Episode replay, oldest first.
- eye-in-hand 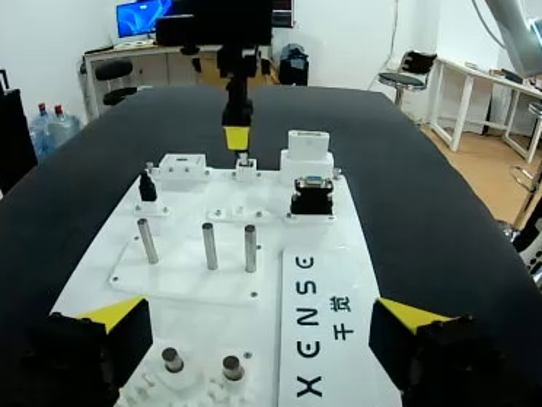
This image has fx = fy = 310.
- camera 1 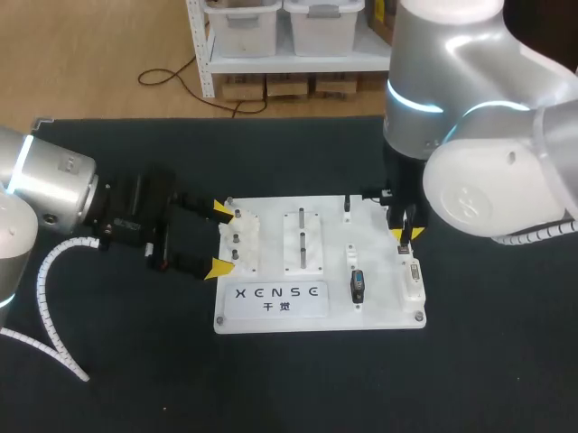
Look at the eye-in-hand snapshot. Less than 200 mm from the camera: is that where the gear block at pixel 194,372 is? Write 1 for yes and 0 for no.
1
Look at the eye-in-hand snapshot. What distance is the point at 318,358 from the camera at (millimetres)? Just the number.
172
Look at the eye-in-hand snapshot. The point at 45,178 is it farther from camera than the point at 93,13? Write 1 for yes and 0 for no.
0
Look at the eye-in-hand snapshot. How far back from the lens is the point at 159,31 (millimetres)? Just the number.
237
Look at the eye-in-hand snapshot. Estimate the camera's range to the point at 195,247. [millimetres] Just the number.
253
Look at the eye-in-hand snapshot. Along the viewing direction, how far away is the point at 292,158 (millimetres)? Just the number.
339
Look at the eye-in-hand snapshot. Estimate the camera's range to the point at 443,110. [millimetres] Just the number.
2660
